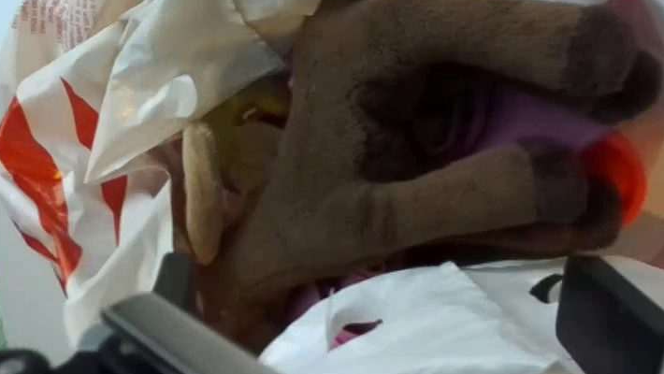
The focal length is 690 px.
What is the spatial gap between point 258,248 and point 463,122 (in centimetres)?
9.3

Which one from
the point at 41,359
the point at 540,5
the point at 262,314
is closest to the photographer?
the point at 41,359

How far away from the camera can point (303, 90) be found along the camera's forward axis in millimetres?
254

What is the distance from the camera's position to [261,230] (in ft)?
0.85

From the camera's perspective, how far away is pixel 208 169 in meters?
0.26

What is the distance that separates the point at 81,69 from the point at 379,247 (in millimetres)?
151

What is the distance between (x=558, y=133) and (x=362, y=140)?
7.4 cm

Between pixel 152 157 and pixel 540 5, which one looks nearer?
pixel 540 5

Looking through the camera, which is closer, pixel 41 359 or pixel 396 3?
pixel 41 359

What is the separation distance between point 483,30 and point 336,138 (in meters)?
0.06

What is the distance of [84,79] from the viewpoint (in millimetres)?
289

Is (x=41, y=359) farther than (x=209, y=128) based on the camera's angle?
No

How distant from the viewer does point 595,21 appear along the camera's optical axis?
0.23m

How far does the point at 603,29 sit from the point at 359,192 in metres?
0.09

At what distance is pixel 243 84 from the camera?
27.0 cm

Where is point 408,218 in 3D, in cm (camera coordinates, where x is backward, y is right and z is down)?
(-24.8, 2.6, 1.1)

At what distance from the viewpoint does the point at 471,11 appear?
233 mm

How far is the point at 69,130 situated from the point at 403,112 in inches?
5.77

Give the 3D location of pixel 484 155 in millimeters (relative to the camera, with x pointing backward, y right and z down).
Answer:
(-253, 54, -11)

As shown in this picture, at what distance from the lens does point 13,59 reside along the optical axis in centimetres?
32.9

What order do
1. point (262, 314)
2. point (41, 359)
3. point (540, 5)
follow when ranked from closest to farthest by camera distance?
point (41, 359), point (540, 5), point (262, 314)

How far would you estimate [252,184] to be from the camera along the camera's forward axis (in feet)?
0.90

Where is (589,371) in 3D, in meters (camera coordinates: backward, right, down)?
(-0.157, 0.055, 0.040)
